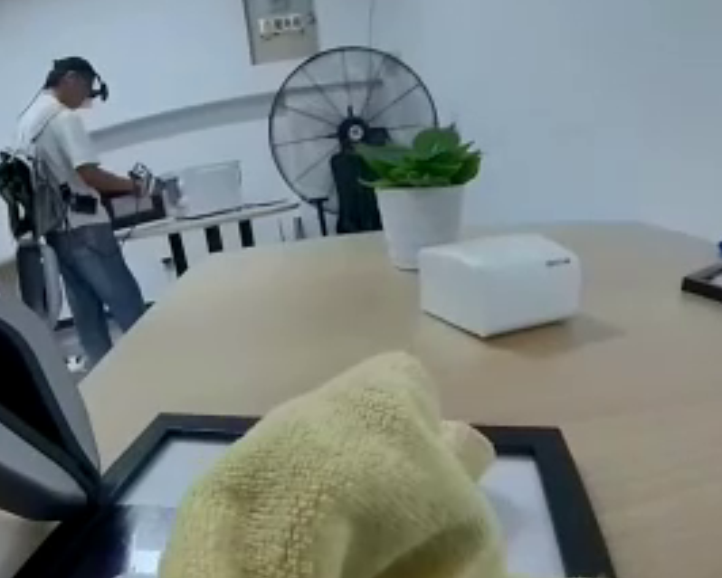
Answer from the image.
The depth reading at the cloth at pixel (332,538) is 0.07 metres.
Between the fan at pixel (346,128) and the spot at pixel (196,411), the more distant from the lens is the fan at pixel (346,128).
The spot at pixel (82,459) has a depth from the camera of 0.12 metres.
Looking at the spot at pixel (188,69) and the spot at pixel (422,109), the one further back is the spot at pixel (188,69).
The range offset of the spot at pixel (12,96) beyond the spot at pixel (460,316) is 2.08 metres.
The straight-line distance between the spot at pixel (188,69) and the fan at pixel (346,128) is 1.37 metres.
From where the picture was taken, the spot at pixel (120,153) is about 2.70 metres away.
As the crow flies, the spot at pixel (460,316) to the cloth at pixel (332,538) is 0.26 metres.
